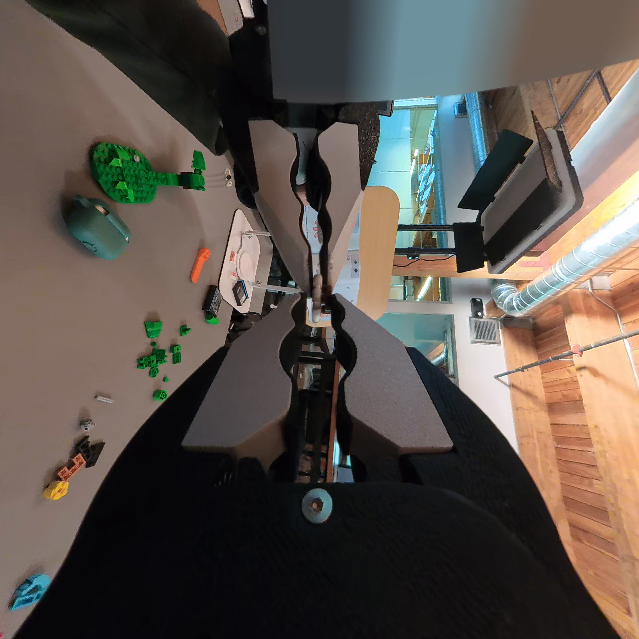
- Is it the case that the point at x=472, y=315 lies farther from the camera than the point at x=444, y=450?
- yes
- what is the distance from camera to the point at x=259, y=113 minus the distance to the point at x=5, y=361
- about -3 inches
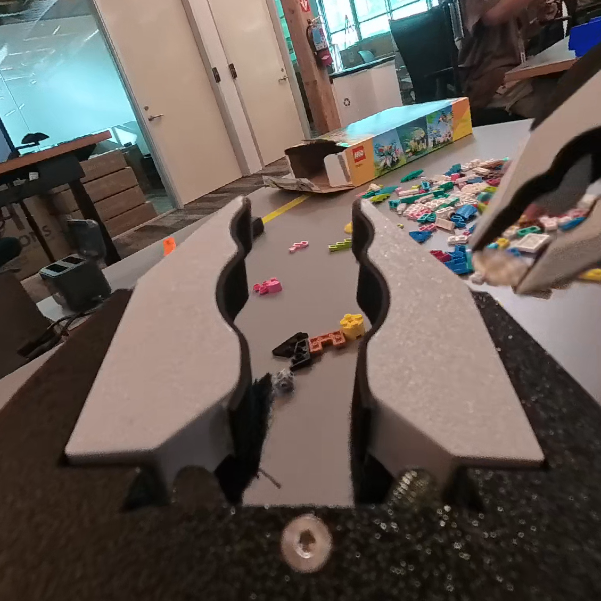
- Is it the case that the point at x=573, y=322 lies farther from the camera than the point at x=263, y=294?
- no
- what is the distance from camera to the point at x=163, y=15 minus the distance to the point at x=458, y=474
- about 149 inches
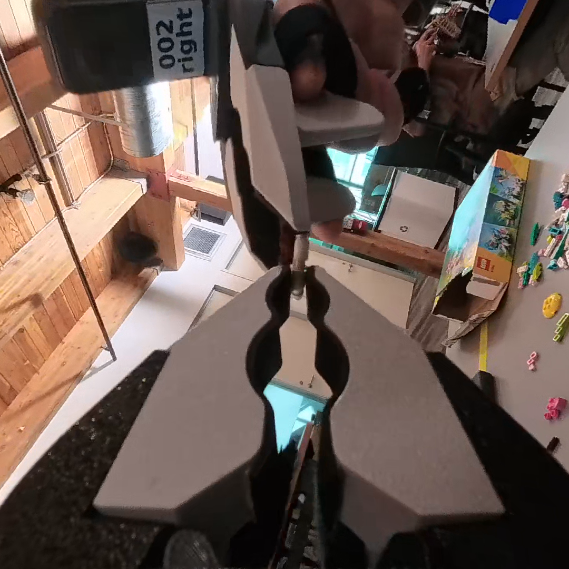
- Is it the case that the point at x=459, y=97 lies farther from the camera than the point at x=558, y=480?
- yes
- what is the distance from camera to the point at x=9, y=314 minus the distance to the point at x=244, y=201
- about 114 inches
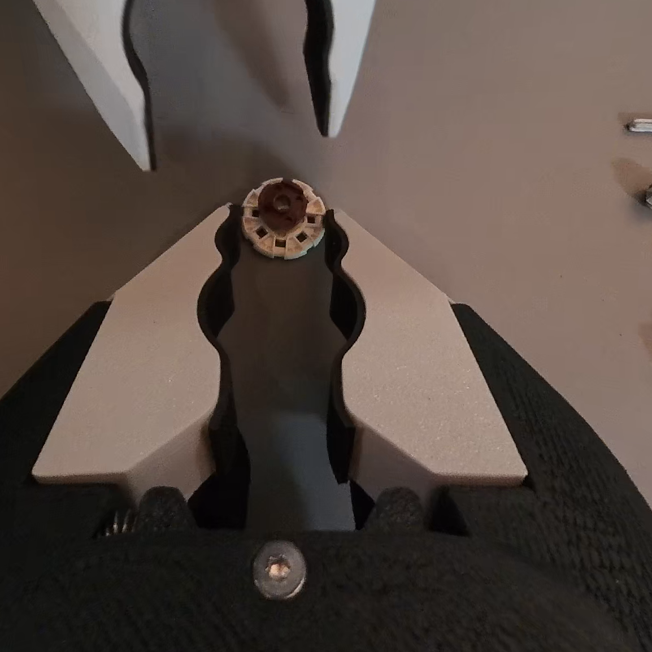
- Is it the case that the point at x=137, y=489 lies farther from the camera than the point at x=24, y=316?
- no
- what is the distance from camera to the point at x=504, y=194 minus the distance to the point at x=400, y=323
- about 3 inches
